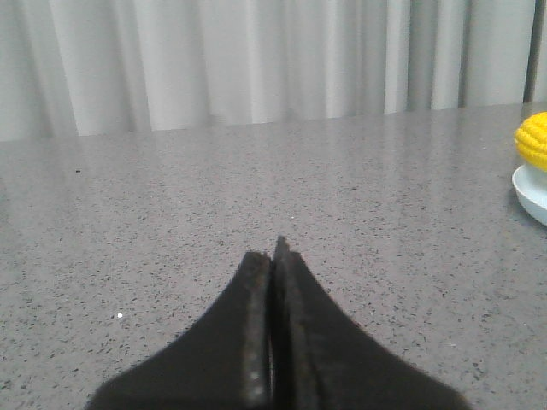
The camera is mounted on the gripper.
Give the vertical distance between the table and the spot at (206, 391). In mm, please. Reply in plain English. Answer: It's 117 mm up.
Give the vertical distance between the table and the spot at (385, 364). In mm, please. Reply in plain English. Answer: Its height is 111 mm.
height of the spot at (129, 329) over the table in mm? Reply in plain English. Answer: Its height is 0 mm.
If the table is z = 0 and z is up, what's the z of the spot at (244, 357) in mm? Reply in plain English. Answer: Its height is 113 mm.
